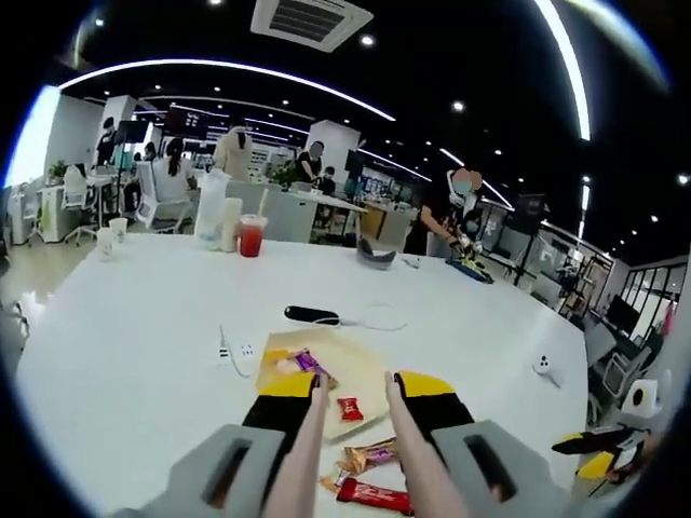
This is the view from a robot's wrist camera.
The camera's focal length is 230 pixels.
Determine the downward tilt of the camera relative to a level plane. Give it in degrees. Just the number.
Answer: 18
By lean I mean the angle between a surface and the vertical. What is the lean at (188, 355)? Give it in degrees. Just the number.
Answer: 90
